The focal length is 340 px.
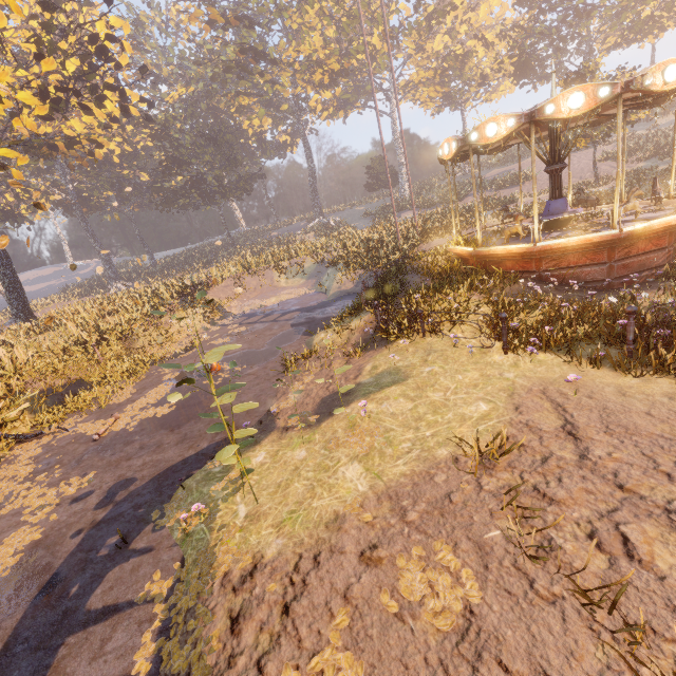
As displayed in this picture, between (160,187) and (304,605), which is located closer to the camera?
(304,605)

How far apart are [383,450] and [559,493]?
7.55ft

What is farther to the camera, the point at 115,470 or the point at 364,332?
the point at 364,332

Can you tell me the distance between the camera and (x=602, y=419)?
4781mm

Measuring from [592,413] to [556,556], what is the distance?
8.29ft

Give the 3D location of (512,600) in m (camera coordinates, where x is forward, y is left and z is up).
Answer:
(3.02, -1.56, -2.34)

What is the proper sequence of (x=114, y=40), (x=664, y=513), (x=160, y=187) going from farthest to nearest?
(x=160, y=187), (x=114, y=40), (x=664, y=513)

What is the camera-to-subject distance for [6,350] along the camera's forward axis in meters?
18.5

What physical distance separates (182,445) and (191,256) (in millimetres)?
52100

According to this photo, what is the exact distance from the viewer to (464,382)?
6496 mm

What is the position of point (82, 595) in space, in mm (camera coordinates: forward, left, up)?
(4699, 3546, -3576)

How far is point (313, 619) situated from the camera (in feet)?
10.8

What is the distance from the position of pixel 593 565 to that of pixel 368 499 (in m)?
2.39

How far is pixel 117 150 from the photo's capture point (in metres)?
41.3

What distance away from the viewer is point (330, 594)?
347 cm

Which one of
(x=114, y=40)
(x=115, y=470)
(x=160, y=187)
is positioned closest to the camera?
(x=115, y=470)

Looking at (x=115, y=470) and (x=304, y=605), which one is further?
(x=115, y=470)

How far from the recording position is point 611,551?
3191mm

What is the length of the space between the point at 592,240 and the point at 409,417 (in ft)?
26.9

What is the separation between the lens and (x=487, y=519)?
12.5 ft

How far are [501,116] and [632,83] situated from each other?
2.87 m

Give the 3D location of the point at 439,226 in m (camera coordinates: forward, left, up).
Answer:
(22.83, -6.88, 7.53)

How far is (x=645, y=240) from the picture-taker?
9.89 m
